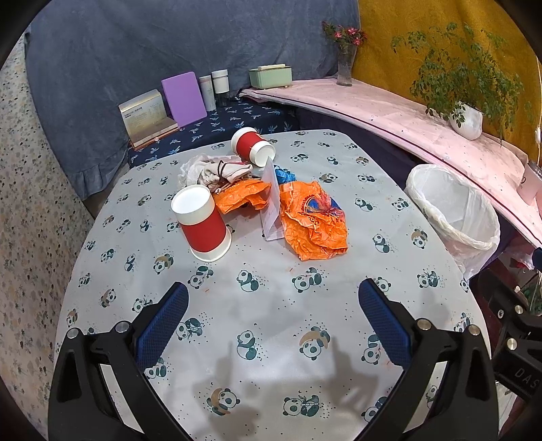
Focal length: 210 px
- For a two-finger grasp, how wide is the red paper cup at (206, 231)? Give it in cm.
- It's about 5.1 centimetres across.
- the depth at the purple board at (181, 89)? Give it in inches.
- 28.1 inches, roughly.
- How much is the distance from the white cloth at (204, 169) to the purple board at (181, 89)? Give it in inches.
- About 26.9 inches, straight-line.
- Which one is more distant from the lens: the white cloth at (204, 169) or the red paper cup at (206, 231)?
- Looks like the white cloth.
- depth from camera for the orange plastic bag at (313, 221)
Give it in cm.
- The depth is 25.6 centimetres.
